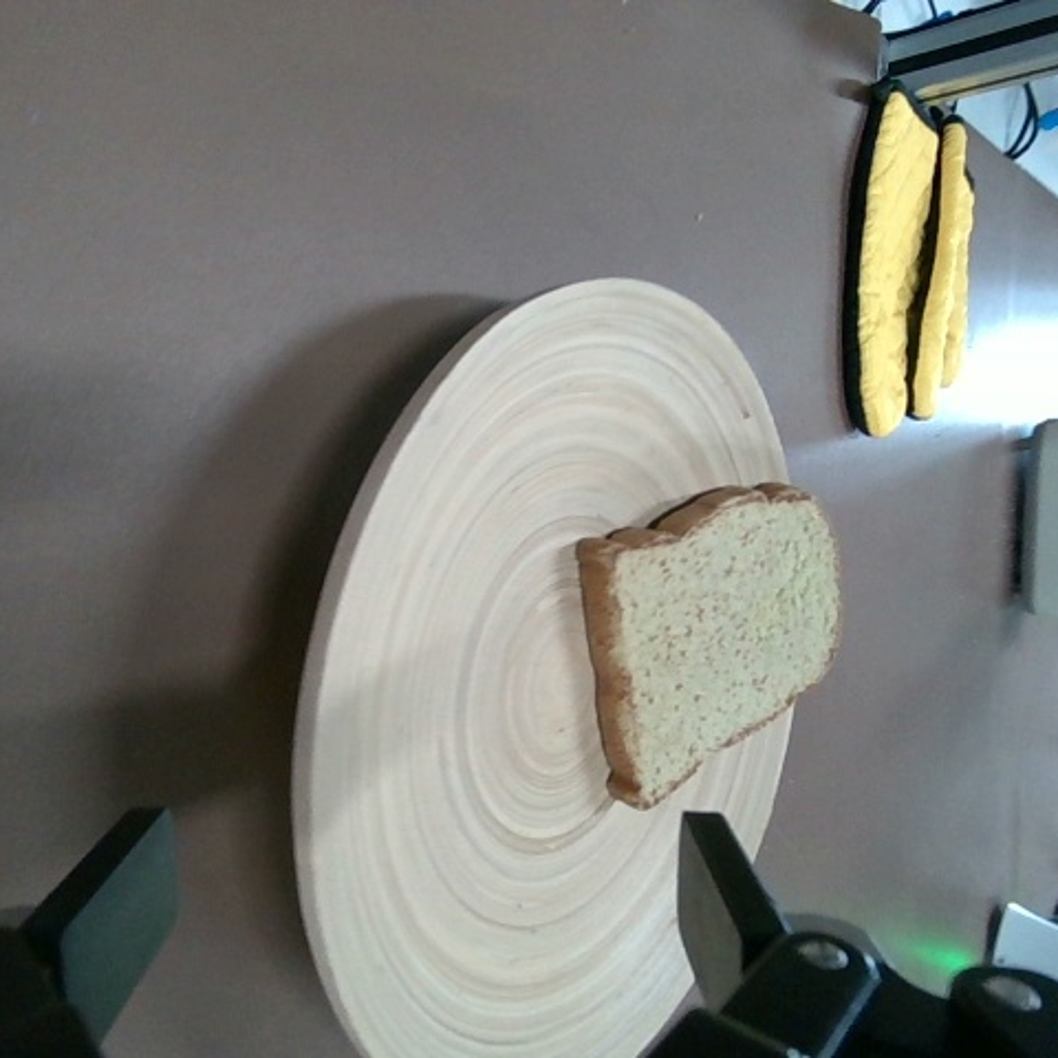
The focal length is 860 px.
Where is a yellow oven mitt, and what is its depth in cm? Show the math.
Pixel: (893, 186)
Edges: (873, 435), (901, 88)
Apparent size = √((901 − 873)² + (435 − 88)²) = 348 px
Actual size ≈ 22.9 cm
Depth = focal length × actual size / apparent size = 860 × 22.9 / 348 = 56.6 cm
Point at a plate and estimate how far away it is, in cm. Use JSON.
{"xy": [490, 902], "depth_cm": 30.7}
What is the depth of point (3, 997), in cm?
9.5
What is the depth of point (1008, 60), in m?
0.531
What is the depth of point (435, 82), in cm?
28.5
